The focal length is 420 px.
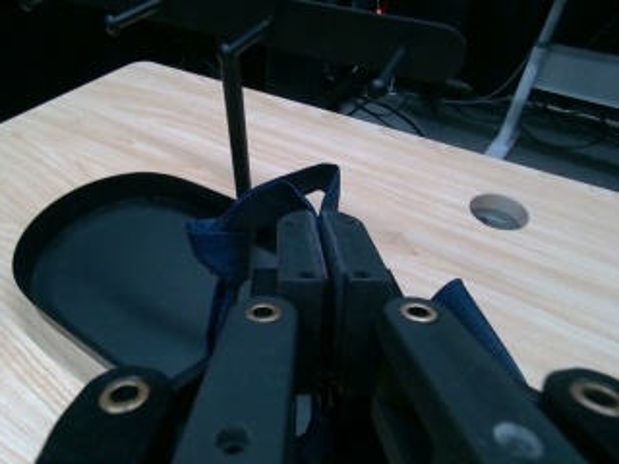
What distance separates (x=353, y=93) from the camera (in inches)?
71.92

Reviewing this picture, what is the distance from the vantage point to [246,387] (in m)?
0.055

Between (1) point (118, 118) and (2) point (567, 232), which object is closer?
(2) point (567, 232)

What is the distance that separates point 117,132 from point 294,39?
34.5 centimetres

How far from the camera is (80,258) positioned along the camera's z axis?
1.078 ft

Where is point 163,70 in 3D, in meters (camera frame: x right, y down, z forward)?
(-0.213, -0.235, 0.596)

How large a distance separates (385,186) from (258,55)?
55.70 inches

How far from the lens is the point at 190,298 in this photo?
0.988 ft

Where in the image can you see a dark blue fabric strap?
[265, 205]

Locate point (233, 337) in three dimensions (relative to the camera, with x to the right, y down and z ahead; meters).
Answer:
(-0.012, 0.017, 0.065)

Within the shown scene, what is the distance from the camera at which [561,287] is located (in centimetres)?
32.2

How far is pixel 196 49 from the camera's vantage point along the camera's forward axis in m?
1.454

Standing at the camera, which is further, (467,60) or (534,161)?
(467,60)

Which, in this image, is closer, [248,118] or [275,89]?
[248,118]

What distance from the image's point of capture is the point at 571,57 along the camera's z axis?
52.74 inches

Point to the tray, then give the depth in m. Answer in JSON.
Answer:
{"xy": [113, 263], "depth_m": 0.324}

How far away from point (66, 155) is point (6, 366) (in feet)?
0.830

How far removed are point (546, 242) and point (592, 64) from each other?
1.280m

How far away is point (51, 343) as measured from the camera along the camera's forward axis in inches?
10.77
